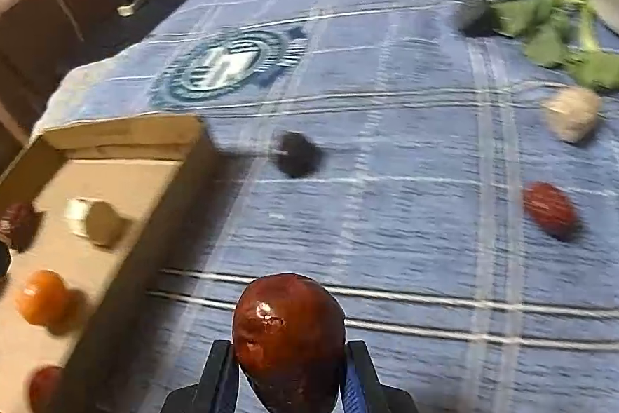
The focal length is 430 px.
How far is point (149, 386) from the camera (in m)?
0.197
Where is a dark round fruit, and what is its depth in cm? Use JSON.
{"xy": [288, 325], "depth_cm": 10.2}
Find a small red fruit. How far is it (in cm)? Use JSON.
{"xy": [549, 208], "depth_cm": 16.7}
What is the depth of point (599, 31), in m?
0.244
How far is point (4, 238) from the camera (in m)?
0.284
